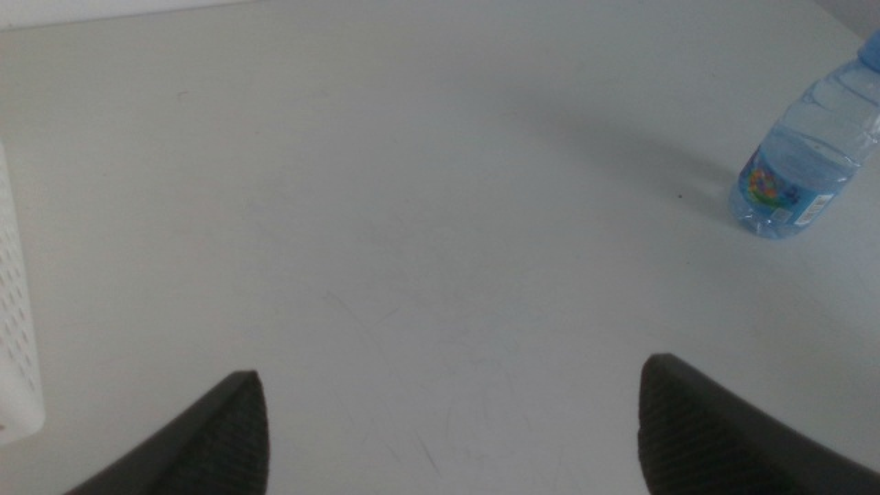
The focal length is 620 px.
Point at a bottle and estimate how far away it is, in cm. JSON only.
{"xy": [820, 142], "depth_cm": 40.8}
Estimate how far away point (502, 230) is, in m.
0.452
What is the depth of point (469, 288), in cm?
41.5
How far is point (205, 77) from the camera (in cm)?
52.0
